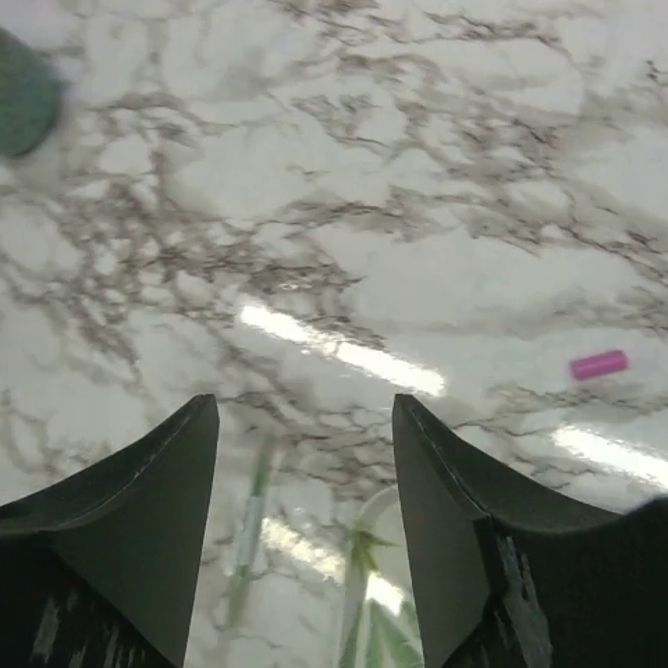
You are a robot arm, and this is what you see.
> do i go right to grab the leaf-patterned tray at <380, 625>?
Yes.
> left or right for the pink pen cap at <608, 362>
Right.
